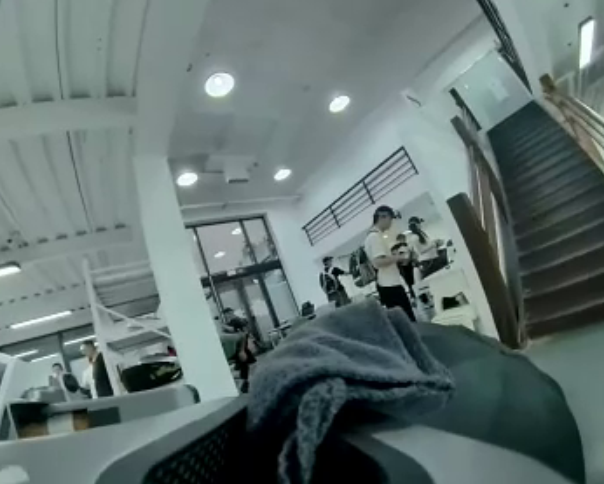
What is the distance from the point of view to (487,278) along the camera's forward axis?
184.7cm

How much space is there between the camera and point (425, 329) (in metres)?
0.873

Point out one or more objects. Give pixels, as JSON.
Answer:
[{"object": "cloth", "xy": [334, 373]}]

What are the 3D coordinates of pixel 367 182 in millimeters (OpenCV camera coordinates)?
(1829, -1665, 7319)

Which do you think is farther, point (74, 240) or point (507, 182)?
point (507, 182)

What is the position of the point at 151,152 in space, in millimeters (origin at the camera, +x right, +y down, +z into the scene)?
(-1115, -691, 1772)

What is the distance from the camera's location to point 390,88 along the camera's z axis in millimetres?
6285

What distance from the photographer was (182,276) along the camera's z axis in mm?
1566

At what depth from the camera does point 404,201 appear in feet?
21.603

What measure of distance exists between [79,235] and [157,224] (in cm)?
185.8

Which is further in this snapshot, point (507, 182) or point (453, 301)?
point (507, 182)

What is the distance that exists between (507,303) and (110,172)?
3.439 metres

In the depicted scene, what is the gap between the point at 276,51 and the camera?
4648mm

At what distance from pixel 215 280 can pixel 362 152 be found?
18.184 ft

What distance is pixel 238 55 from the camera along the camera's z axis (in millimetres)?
4380

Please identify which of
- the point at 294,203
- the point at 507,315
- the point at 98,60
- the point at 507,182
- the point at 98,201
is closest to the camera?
the point at 98,60

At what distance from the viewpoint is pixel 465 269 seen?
1989 mm

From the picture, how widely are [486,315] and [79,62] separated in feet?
10.703
